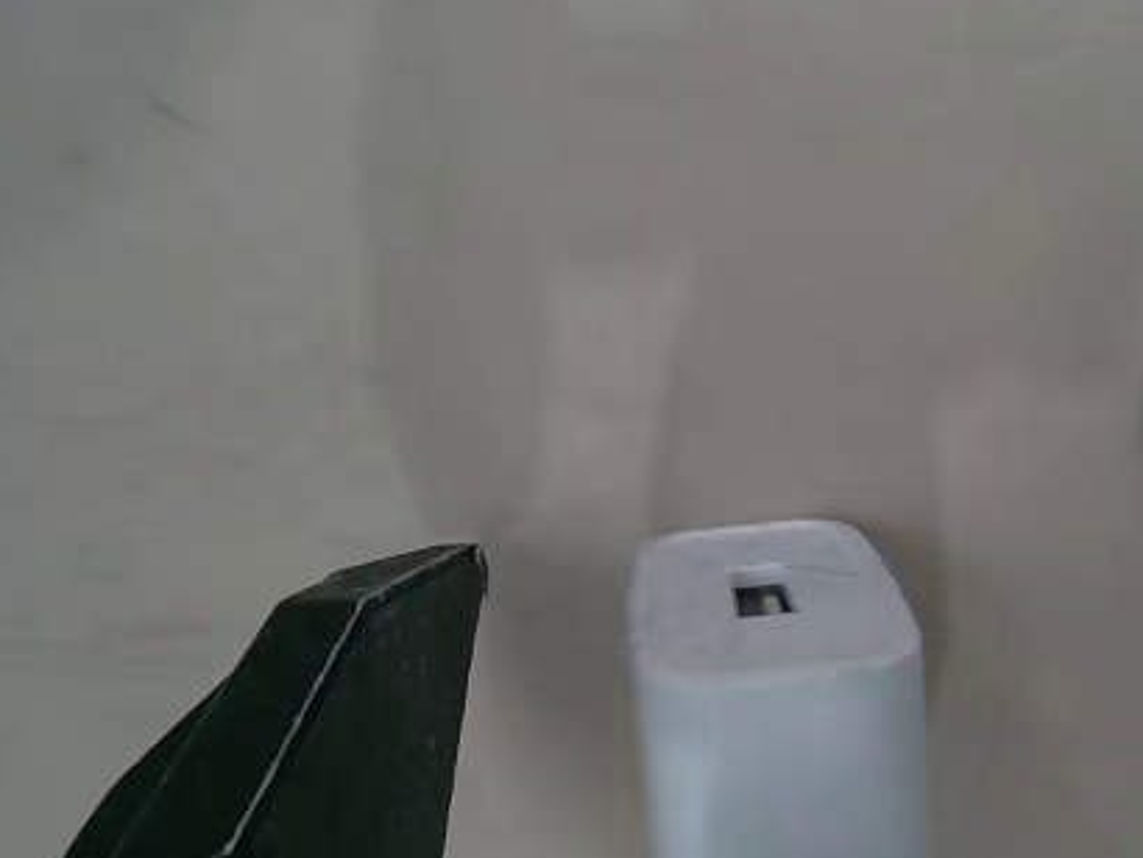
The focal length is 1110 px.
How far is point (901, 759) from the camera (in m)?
0.088
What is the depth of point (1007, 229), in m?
0.110
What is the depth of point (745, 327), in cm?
11.0
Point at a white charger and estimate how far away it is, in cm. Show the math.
Location: (781, 781)
Edge pixels: (652, 826), (924, 801)
Size in pixels = √((924 - 652)² + (826 - 801)²) = 273 px
True size ≈ 2.2 cm
Depth = focal length · true size / size in pixels = 1110 · 2.2 / 273 = 8.9 cm
